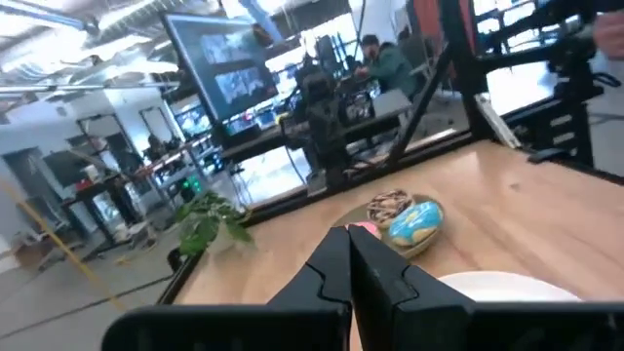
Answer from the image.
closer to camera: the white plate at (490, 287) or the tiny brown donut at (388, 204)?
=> Should be the white plate.
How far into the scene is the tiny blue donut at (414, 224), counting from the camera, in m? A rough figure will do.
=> It's roughly 0.46 m from the lens.
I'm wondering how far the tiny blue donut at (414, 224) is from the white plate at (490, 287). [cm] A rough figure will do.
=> It comes to 14 cm.
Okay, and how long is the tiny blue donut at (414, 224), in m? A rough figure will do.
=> I'd put the tiny blue donut at (414, 224) at 0.09 m.
